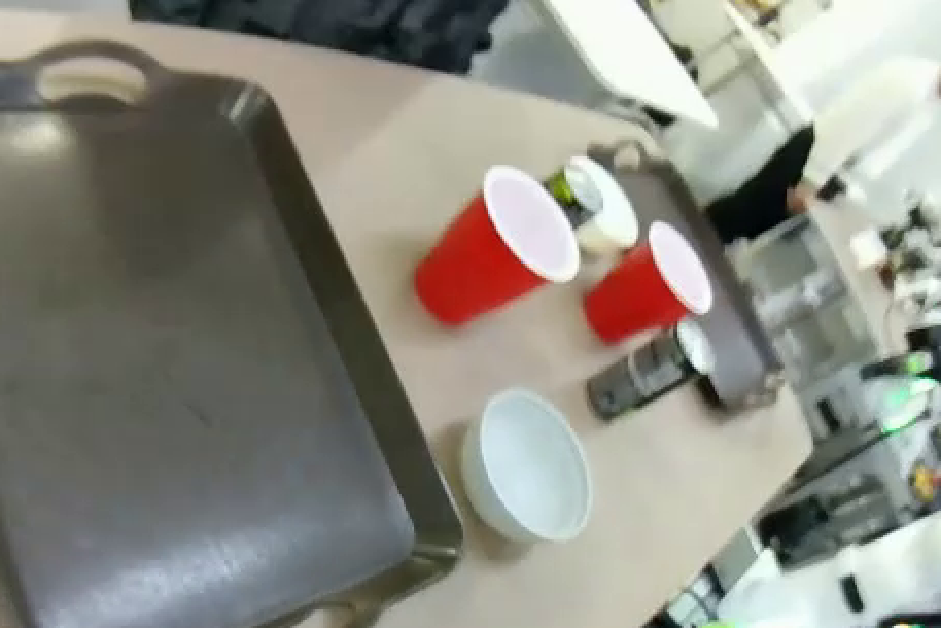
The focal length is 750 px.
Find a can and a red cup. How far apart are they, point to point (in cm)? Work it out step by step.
Can: pixel (676, 357), depth ≈ 64.4 cm
Red cup: pixel (507, 248), depth ≈ 52.3 cm
Gap across the image ≈ 17.9 cm
Depth gap = 64.4 - 52.3 = 12.1 cm
Straight-line distance = √(gap across the image² + depth gap²) = √(17.9² + 12.1²) = 21.6 cm
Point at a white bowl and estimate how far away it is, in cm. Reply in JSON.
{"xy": [521, 460], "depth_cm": 58.3}
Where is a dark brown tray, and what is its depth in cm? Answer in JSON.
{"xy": [196, 456], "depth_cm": 42.0}
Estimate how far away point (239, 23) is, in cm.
69.0
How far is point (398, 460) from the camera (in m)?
0.508
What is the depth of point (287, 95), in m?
0.631
